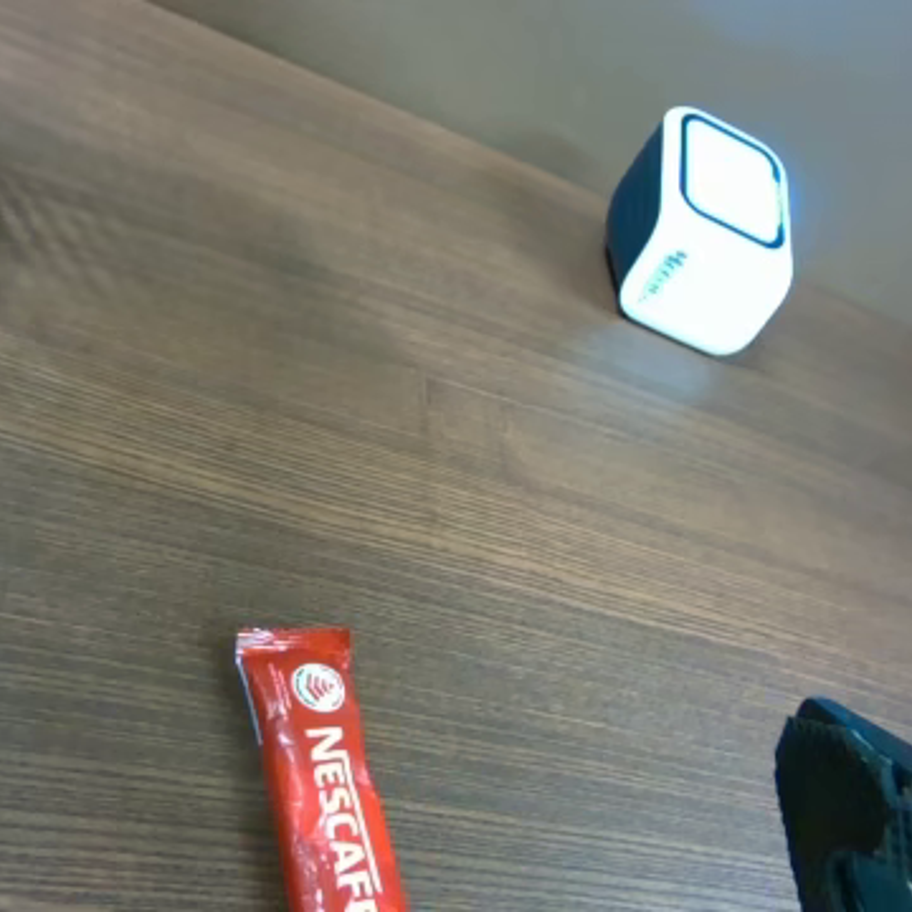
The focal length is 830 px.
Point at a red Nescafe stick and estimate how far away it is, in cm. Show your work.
Location: (340, 870)
Edges: (270, 782), (365, 762)
Apparent span = sqrt((365 - 270)^2 + (782 - 762)^2) = 97 px
Actual span ≈ 2.4 cm
Depth = focal length * actual span / apparent span = 830 * 2.4 / 97 = 20.5 cm
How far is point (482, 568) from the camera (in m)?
0.292
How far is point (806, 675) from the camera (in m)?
0.324
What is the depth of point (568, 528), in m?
0.325
